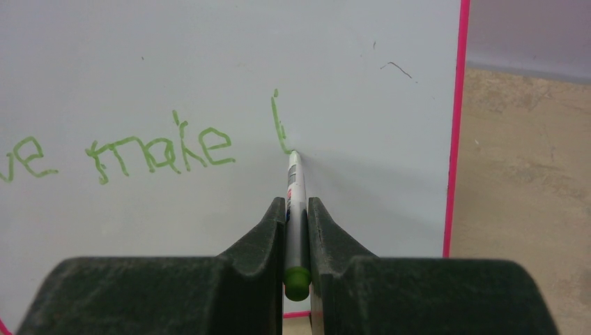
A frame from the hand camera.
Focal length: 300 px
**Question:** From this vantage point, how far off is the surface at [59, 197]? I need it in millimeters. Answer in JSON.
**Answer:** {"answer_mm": 229}

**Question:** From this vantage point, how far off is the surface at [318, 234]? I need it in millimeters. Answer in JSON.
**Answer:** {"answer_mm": 97}

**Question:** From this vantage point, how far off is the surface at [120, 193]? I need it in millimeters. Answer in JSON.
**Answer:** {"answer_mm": 230}

